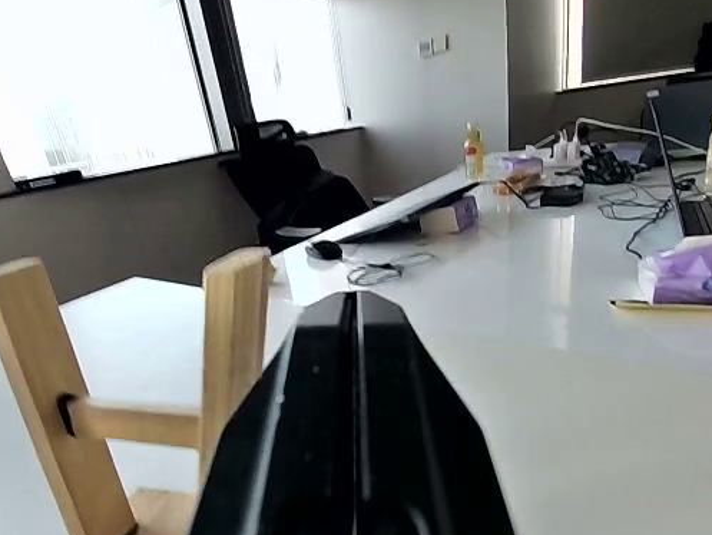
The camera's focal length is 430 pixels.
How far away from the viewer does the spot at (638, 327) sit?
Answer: 512 millimeters.
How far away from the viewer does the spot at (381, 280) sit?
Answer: 771 millimeters.
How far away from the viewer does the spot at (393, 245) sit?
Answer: 952 millimeters.
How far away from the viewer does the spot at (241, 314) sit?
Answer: 186 millimeters.
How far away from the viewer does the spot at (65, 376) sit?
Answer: 269 millimeters.
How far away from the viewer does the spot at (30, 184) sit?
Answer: 1395 millimeters.
